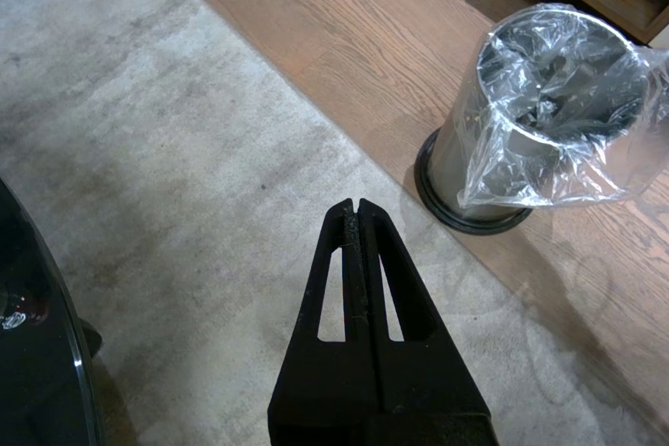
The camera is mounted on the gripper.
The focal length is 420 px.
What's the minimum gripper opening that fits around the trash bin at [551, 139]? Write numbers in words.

twenty-three centimetres

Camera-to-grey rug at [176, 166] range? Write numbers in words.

eighty-two centimetres

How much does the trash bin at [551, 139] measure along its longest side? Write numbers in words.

thirty-four centimetres

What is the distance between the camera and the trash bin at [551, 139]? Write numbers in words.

forty-six centimetres

